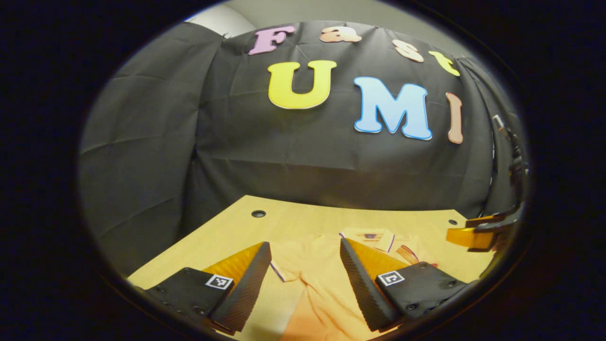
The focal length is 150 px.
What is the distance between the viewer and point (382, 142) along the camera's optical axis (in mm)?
599

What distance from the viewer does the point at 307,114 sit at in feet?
2.15

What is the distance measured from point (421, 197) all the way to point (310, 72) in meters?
0.93

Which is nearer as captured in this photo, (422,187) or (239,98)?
(422,187)

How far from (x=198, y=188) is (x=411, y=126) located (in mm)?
1310

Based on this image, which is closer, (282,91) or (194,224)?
(282,91)

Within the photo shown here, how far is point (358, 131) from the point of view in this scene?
0.62 meters

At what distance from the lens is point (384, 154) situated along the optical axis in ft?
1.99

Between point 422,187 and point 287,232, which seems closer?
point 287,232

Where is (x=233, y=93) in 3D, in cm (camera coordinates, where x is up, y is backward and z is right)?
(54.0, -70.4, -41.4)

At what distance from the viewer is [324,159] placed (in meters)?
0.67

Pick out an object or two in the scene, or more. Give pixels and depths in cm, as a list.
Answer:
- shirt [310,273]: 28.4 cm

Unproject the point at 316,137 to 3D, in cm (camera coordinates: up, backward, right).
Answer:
(18.9, -66.8, 5.7)

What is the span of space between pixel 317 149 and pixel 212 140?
2.066ft

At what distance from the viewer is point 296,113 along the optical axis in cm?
66.5

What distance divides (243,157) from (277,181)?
0.23m

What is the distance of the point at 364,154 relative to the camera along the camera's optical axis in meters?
0.62

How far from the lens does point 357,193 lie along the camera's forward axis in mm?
651
